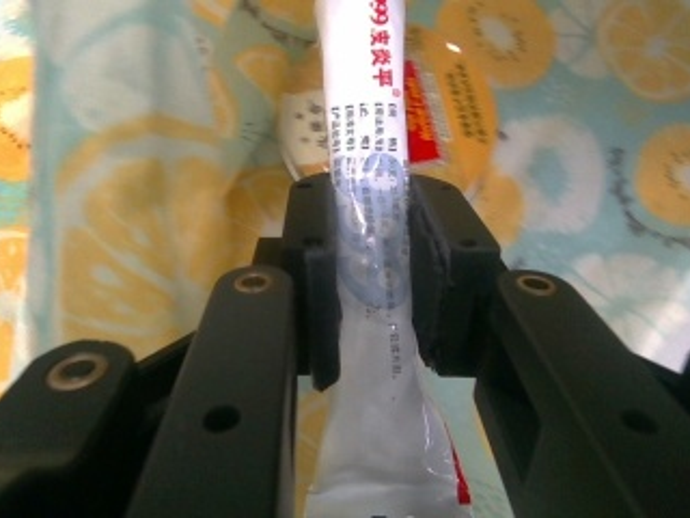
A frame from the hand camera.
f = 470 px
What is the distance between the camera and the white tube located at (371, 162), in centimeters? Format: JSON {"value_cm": 8.8}
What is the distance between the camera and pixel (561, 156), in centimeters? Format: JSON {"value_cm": 17.6}
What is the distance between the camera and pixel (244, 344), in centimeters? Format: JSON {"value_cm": 6.0}
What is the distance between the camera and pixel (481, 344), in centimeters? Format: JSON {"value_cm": 7.6}
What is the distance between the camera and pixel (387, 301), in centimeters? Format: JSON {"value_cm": 8.6}
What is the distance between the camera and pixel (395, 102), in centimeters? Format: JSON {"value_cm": 8.9}
